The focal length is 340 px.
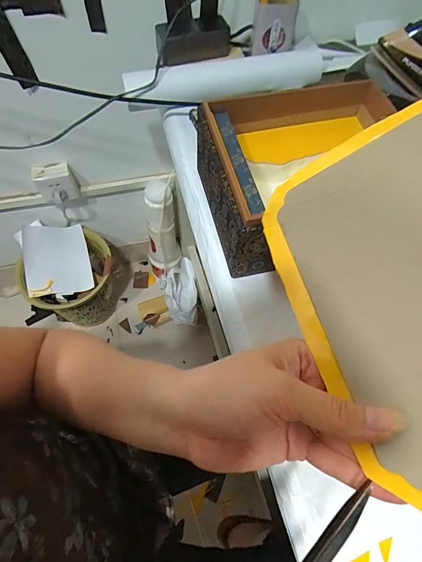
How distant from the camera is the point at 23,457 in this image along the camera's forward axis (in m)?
0.246

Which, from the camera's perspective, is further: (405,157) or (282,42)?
(282,42)

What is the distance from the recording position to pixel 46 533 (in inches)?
9.24

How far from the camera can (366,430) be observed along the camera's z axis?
0.562 feet

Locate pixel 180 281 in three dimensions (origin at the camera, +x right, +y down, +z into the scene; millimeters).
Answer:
(-102, 3, 1148)

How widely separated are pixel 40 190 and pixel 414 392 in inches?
38.11

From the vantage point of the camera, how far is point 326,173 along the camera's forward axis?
0.800 ft

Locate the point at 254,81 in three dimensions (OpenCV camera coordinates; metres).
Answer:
(0.080, -0.363, 0.625)

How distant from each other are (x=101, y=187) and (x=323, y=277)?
865 millimetres

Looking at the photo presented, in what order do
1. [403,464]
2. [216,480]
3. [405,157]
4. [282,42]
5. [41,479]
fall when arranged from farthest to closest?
1. [216,480]
2. [282,42]
3. [41,479]
4. [405,157]
5. [403,464]

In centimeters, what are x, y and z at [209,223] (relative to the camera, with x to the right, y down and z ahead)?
(-0.3, -8.3, 50.3)

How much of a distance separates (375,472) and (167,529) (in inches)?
15.88

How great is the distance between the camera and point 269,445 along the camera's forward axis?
0.209 metres

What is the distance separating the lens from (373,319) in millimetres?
197

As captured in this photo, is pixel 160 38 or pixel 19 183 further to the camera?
pixel 19 183

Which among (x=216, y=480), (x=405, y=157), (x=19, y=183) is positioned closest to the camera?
(x=405, y=157)

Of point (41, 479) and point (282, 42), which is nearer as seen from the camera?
point (41, 479)

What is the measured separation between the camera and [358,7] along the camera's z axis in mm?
677

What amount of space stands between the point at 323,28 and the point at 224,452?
82.0cm

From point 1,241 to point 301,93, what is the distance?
978mm

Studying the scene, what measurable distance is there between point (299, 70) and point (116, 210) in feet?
2.101

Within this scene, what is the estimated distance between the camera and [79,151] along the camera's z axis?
879 mm

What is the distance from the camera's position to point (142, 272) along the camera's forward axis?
4.284 feet
